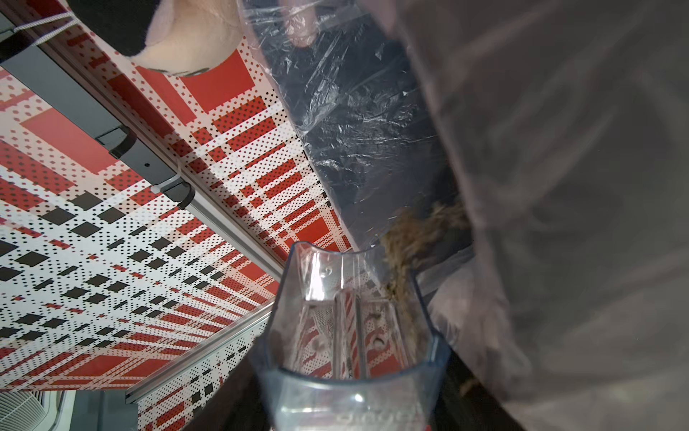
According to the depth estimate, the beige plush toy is 0.164 m from the camera.
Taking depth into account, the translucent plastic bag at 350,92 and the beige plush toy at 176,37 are 0.131 m apart.
